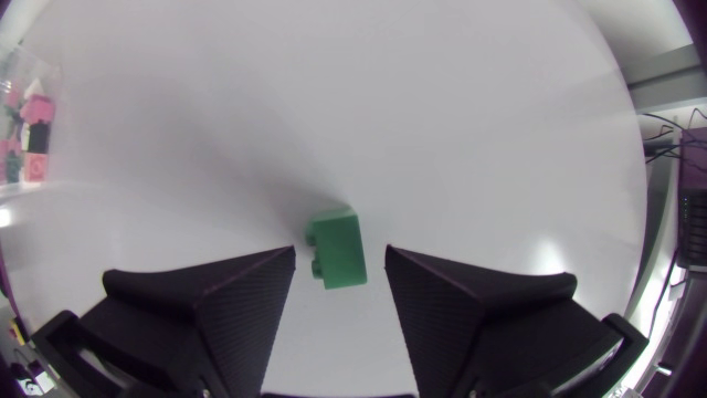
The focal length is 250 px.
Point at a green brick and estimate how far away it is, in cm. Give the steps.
Position in the image: (337, 253)
Edges: (313, 252), (362, 244)
Apparent size = sqrt((362 - 313)^2 + (252 - 244)^2) = 50 px
Physical size: about 2.1 cm
Depth = focal length * physical size / apparent size = 250 * 2.1 / 50 = 10.5 cm
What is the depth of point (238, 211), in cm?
13.3
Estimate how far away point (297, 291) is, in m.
0.14
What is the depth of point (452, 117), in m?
0.14
